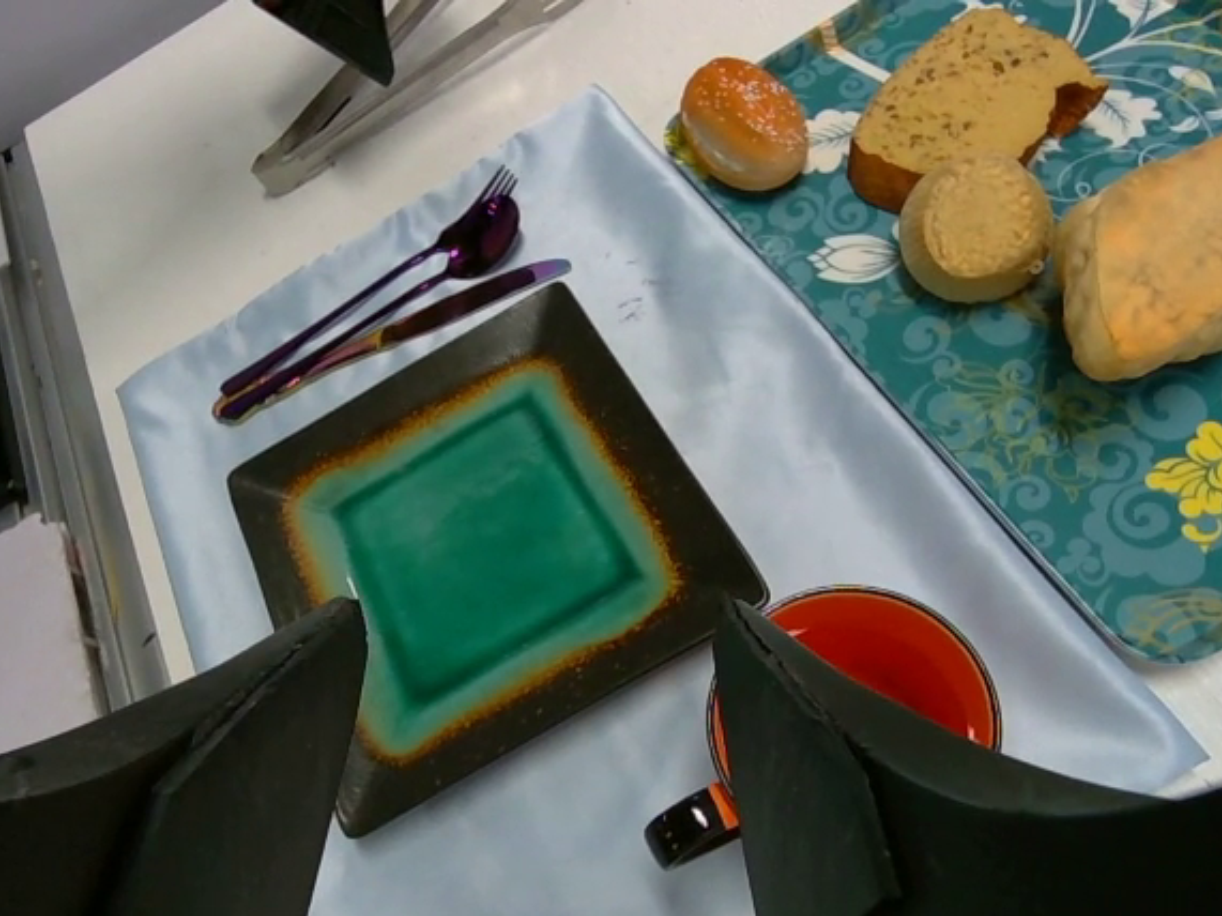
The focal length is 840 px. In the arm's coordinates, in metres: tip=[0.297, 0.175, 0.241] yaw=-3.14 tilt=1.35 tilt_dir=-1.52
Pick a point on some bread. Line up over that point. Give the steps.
Bread: at (994, 86)
Going straight down, the gripper lands at: (683, 799)
Error right in the image ≈ 0.177 m
Error up in the image ≈ 0.328 m
Image right, in the arm's axes = (cos(yaw), sin(yaw)) = (cos(-3.14), sin(-3.14)) = (-1.000, -0.002)
Image up, in the arm's axes = (-sin(yaw), cos(yaw)) = (0.002, -1.000)
Move = error right × image right + error up × image up = 0.177 × (-1.000, -0.002) + 0.328 × (0.002, -1.000) = (-0.176, -0.328) m
Goal = tip + move = (0.297, 0.175) + (-0.176, -0.328) = (0.121, -0.153) m
Distance to move = √((-0.176)² + (-0.328)²) = 0.372 m
Lined up before moving (within 0.02 m)? 0.372 ≥ 0.02, so no
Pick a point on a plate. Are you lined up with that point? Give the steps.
Plate: at (523, 536)
Going straight down, the gripper lands at: (683, 799)
Error right in the image ≈ -0.070 m
Error up in the image ≈ 0.121 m
Image right, in the arm's axes = (cos(yaw), sin(yaw)) = (cos(-3.14), sin(-3.14)) = (-1.000, -0.002)
Image up, in the arm's axes = (-sin(yaw), cos(yaw)) = (0.002, -1.000)
Move = error right × image right + error up × image up = -0.070 × (-1.000, -0.002) + 0.121 × (0.002, -1.000) = (0.070, -0.121) m
Goal = tip + move = (0.297, 0.175) + (0.070, -0.121) = (0.367, 0.054) m
Distance to move = √(0.070² + (-0.121)²) = 0.140 m
Lined up (within 0.02 m)? 0.140 ≥ 0.02, so no
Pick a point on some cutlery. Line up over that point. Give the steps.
Cutlery: at (234, 407)
Going straight down, the gripper lands at: (683, 799)
Error right in the image ≈ -0.253 m
Error up in the image ≈ 0.227 m
Image right, in the arm's axes = (cos(yaw), sin(yaw)) = (cos(-3.14), sin(-3.14)) = (-1.000, -0.002)
Image up, in the arm's axes = (-sin(yaw), cos(yaw)) = (0.002, -1.000)
Move = error right × image right + error up × image up = -0.253 × (-1.000, -0.002) + 0.227 × (0.002, -1.000) = (0.253, -0.226) m
Goal = tip + move = (0.297, 0.175) + (0.253, -0.226) = (0.550, -0.051) m
Distance to move = √(0.253² + (-0.226)²) = 0.339 m
Lined up before moving (within 0.02 m)? 0.339 ≥ 0.02, so no
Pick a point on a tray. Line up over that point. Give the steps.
Tray: at (1083, 465)
Going straight down, the gripper lands at: (683, 799)
Error right in the image ≈ 0.178 m
Error up in the image ≈ 0.130 m
Image right, in the arm's axes = (cos(yaw), sin(yaw)) = (cos(-3.14), sin(-3.14)) = (-1.000, -0.002)
Image up, in the arm's axes = (-sin(yaw), cos(yaw)) = (0.002, -1.000)
Move = error right × image right + error up × image up = 0.178 × (-1.000, -0.002) + 0.130 × (0.002, -1.000) = (-0.178, -0.130) m
Goal = tip + move = (0.297, 0.175) + (-0.178, -0.130) = (0.119, 0.045) m
Distance to move = √((-0.178)² + (-0.130)²) = 0.220 m
Lined up before moving (within 0.02 m)? 0.220 ≥ 0.02, so no
